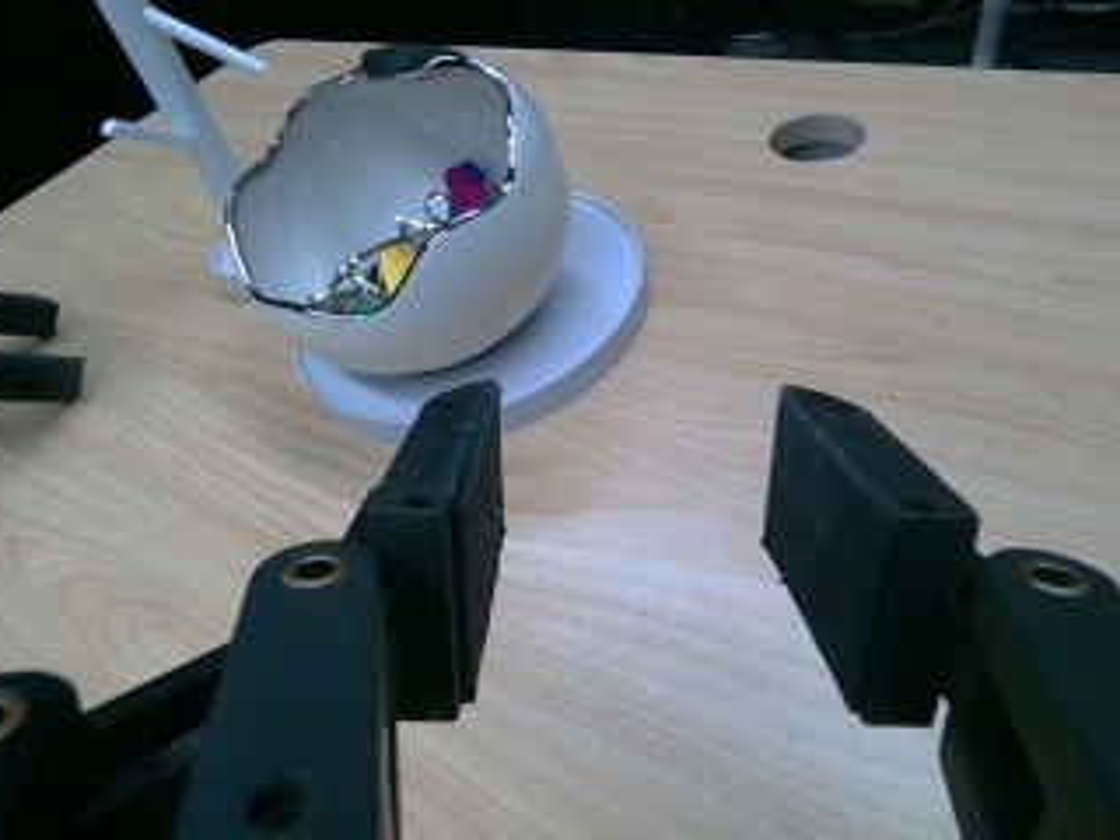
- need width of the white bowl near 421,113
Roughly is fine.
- Approximately 121 mm.
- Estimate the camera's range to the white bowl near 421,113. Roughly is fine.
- That's 331 mm.
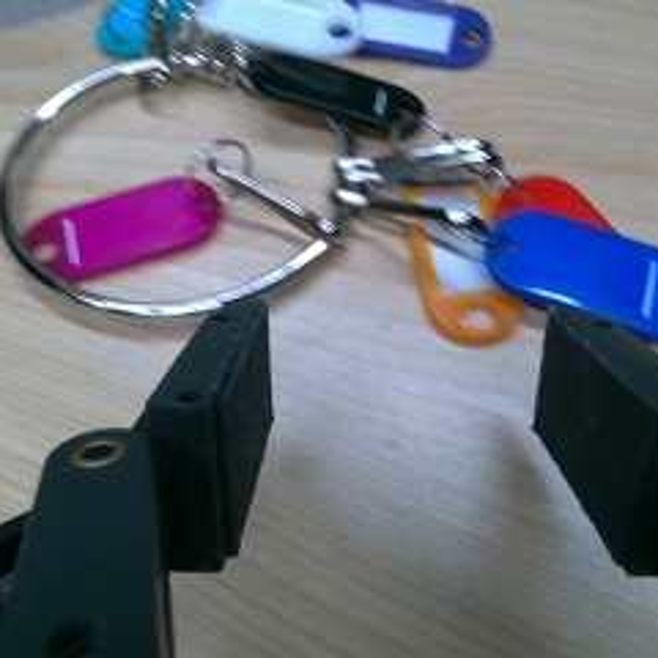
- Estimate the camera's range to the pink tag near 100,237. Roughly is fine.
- That's 138 mm.
